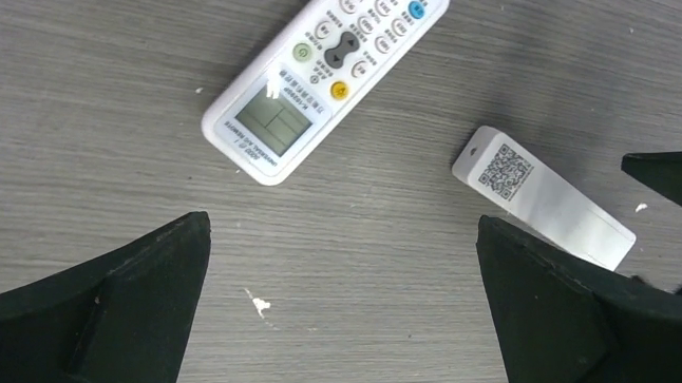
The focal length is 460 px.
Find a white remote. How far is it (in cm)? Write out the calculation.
Position in the image: (379, 3)
Opposite edges: (292, 21), (367, 92)
Span in pixels = √((367 - 292)² + (92 - 21)²) = 103 px
Actual span ≈ 4.8 cm
Depth = focal length × actual span / span in pixels = 460 × 4.8 / 103 = 21.4 cm
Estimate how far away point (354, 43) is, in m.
0.21
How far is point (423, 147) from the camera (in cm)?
26.5
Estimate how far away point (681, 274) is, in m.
0.37
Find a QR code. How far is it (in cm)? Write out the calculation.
Position in the image: (504, 176)
Opposite edges: (493, 191), (519, 155)
Span in pixels = √((519 - 493)² + (191 - 155)²) = 44 px
Actual span ≈ 2.5 cm
Depth = focal length × actual span / span in pixels = 460 × 2.5 / 44 = 26.1 cm
